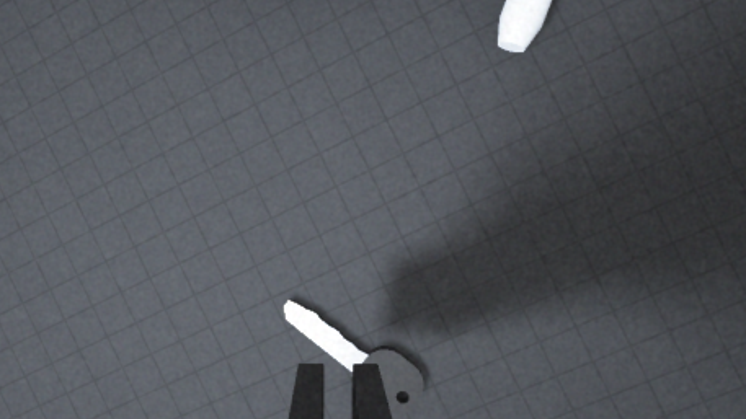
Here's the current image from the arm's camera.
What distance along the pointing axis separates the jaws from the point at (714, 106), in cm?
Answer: 3.3 centimetres
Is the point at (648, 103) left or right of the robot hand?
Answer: Right
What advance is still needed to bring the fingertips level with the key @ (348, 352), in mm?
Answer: 31 millimetres
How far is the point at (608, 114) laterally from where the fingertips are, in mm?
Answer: Right: 79 millimetres
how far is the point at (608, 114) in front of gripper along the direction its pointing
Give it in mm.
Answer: 36 millimetres
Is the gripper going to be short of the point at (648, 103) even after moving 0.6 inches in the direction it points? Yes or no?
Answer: Yes
